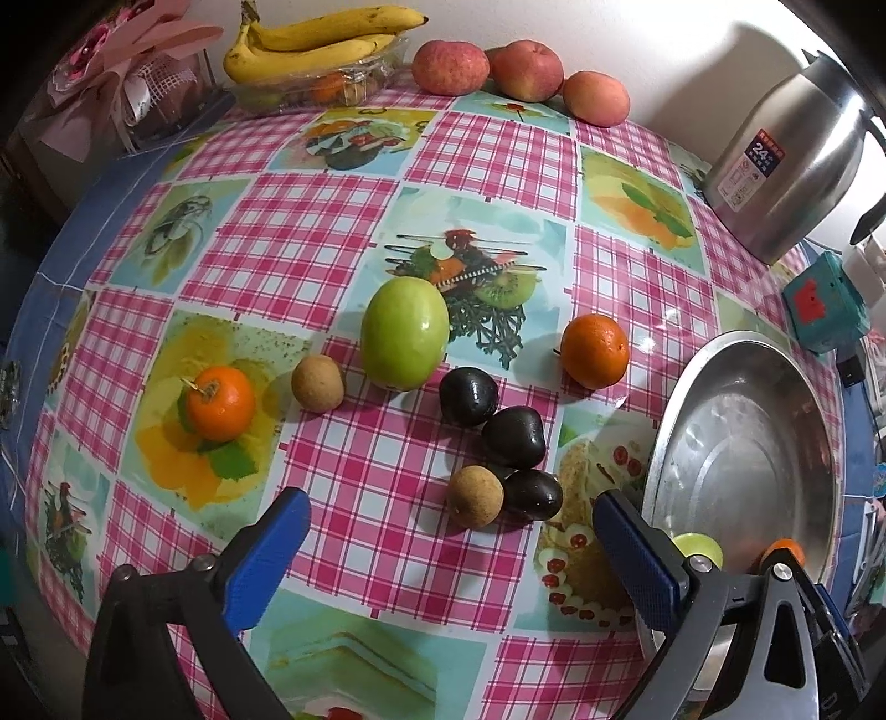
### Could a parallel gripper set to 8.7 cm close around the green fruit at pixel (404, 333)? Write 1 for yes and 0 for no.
1

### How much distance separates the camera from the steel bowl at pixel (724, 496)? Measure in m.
Around 0.153 m

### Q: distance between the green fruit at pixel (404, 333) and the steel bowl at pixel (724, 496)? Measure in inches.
Around 8.3 in

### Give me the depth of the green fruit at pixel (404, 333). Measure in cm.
Around 13.3 cm

